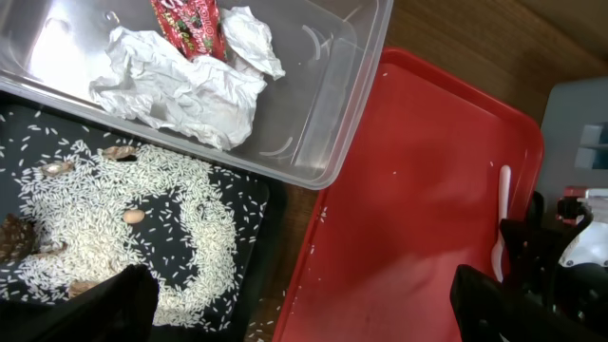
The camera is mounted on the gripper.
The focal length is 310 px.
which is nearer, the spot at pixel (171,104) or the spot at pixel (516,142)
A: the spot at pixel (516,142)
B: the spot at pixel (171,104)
B
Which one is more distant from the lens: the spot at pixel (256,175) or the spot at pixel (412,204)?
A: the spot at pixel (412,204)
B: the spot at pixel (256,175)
A
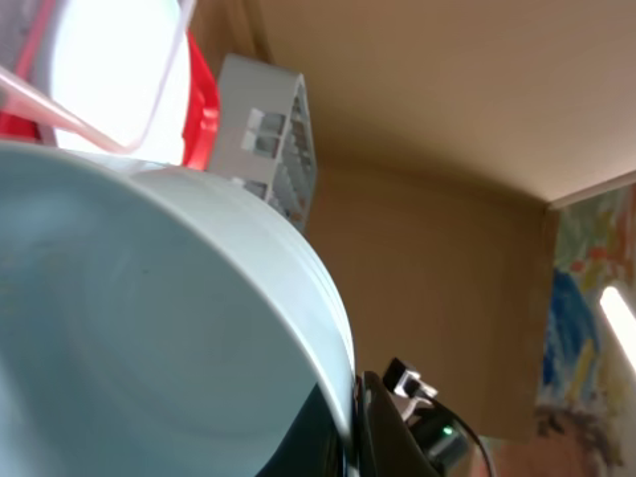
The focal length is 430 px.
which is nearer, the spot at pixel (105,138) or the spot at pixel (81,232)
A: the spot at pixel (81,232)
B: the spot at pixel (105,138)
A
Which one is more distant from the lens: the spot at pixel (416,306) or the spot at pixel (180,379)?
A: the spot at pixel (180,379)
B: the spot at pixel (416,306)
B
